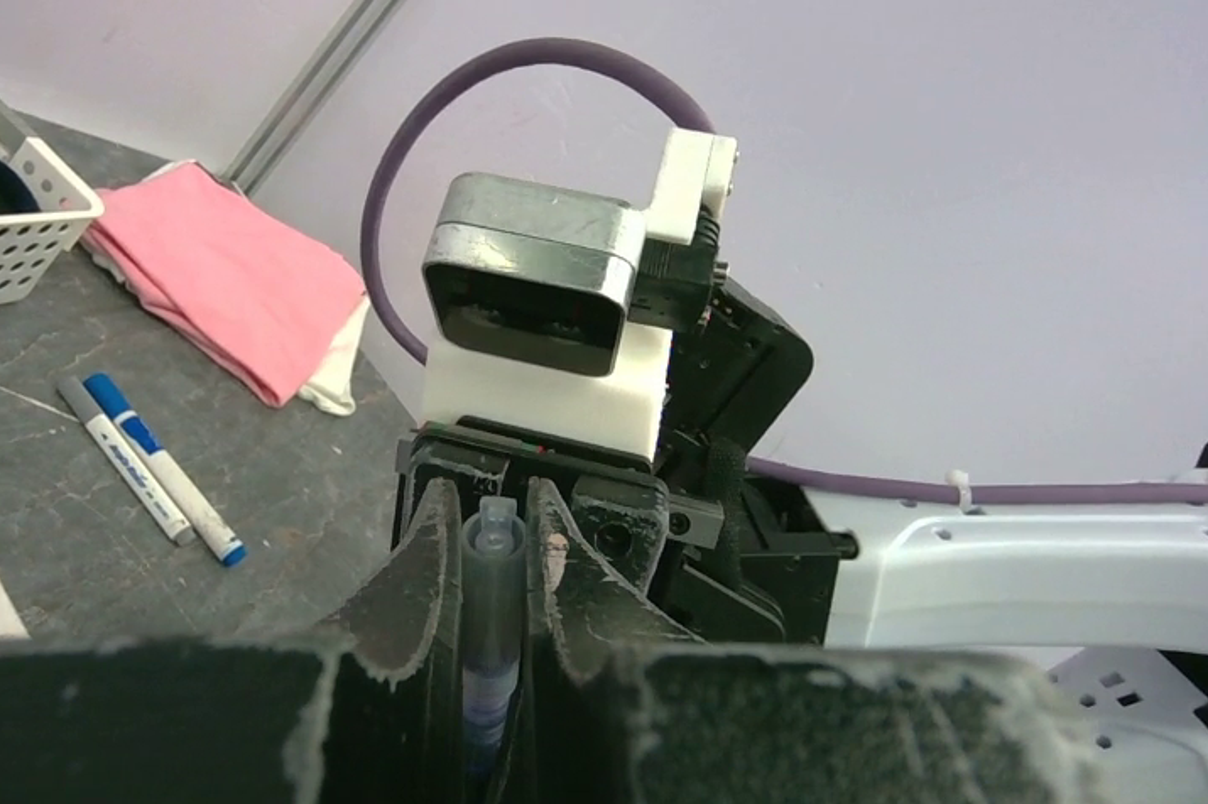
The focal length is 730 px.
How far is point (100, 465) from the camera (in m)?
0.411
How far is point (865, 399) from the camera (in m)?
0.619
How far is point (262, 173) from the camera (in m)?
0.848
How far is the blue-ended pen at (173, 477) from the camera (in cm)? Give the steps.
Physical span ≈ 14.2 cm
Endpoints: (94, 375), (237, 561)
Span in pixels = √((237 − 94)² + (561 − 375)²) = 235 px
Distance = focal length × physical span ÷ span in pixels = 730 × 14.2 ÷ 235 = 44.1 cm
